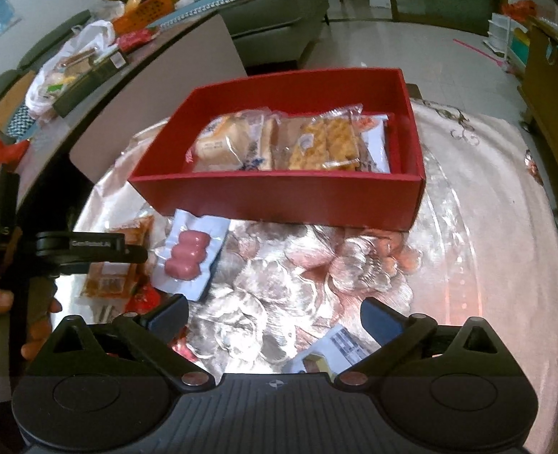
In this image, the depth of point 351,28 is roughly 121.4 centimeters.
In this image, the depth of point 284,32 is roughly 69.5 centimeters.
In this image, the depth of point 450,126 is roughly 27.5 centimeters.
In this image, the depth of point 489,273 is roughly 17.8 centimeters.
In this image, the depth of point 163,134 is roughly 29.7 centimeters.
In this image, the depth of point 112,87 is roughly 36.0 centimeters.
